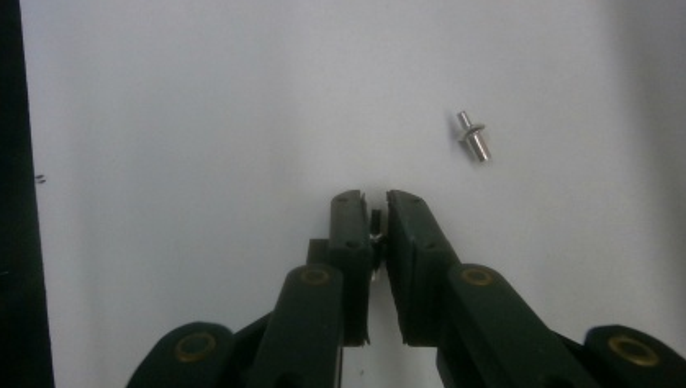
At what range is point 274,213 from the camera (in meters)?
0.09

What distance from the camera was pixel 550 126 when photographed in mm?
94

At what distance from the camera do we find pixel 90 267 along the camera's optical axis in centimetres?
9.1

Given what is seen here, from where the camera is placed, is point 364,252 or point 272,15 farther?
point 272,15

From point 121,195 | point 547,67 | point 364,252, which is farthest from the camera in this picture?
point 547,67

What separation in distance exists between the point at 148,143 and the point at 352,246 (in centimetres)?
6.1

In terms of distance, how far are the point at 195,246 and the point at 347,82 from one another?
58 mm

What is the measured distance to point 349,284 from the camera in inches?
2.84

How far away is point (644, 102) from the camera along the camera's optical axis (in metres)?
0.11

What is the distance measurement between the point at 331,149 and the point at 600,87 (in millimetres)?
89

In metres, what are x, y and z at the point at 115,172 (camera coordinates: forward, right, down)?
(0.092, -0.059, -0.006)

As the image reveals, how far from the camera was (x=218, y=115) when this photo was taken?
0.305 feet

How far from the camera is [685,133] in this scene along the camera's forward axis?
112mm

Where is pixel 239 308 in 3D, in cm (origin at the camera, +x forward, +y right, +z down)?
(9.0, -2.6, 2.9)

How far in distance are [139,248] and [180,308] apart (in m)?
0.02

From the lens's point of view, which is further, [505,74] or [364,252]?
[505,74]

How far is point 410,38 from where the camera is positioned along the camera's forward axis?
0.11 metres

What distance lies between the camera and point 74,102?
0.09m

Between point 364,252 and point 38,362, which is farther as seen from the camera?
point 38,362

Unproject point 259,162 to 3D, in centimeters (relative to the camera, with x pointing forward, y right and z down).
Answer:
(9.2, -2.2, -0.8)

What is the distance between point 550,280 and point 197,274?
0.09m

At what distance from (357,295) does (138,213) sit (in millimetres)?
61

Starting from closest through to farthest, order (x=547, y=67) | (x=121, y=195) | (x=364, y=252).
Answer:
1. (x=364, y=252)
2. (x=121, y=195)
3. (x=547, y=67)
